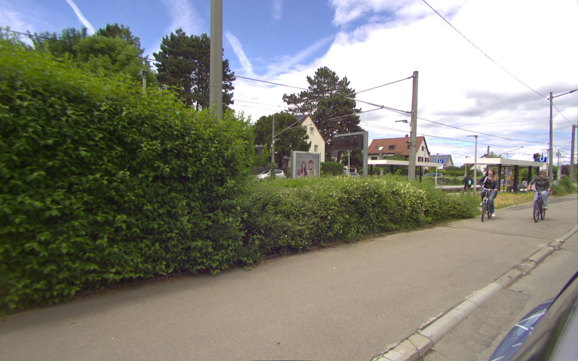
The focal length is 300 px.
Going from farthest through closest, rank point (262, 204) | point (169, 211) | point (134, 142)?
point (262, 204) → point (169, 211) → point (134, 142)

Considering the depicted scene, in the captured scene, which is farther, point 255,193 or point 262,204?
point 262,204

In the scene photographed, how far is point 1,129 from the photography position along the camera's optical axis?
2.86m

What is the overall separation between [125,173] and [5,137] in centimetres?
109

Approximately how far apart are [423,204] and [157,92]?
780 cm

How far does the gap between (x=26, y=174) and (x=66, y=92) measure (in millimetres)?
924

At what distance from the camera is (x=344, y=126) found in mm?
54330

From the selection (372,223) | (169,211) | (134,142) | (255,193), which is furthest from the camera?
(372,223)

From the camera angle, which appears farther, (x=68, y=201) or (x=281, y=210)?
(x=281, y=210)

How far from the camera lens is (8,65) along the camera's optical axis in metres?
2.92

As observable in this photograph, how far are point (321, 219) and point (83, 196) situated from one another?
13.4ft

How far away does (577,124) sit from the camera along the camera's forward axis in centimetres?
4062

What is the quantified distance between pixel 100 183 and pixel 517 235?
929cm

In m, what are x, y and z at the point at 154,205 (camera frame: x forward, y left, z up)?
(3.83, 1.67, -0.35)

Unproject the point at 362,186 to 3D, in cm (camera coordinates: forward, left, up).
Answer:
(708, -182, -21)

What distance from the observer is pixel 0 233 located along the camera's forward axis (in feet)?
9.63

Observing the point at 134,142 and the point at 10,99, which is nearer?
the point at 10,99

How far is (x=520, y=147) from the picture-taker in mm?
45994

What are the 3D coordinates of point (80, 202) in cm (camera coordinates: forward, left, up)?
(333, 228, -27)

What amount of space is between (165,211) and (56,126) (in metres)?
1.50

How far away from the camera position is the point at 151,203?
3.87 m

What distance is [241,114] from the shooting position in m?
7.19

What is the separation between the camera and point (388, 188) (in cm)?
776
